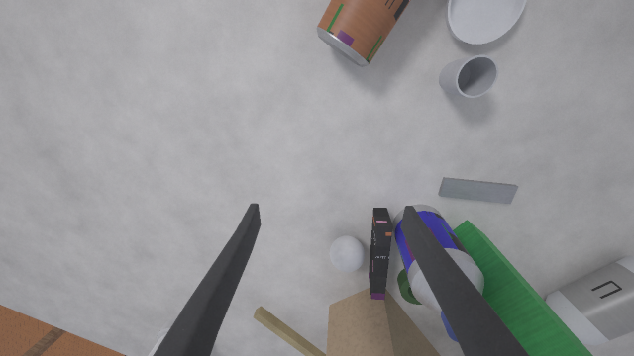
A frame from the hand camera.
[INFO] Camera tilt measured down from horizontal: 66°
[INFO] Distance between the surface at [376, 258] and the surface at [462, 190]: 12.1 centimetres
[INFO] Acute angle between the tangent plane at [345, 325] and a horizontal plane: 90°
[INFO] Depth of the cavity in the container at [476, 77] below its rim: 3.9 centimetres
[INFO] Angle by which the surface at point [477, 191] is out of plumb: 90°
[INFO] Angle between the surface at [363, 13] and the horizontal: 3°
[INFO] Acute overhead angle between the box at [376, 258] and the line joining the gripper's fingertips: 88°
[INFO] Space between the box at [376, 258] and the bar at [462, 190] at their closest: 5.9 centimetres
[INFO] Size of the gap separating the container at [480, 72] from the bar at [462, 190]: 8.9 centimetres
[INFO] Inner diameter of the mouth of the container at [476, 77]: 2.8 centimetres
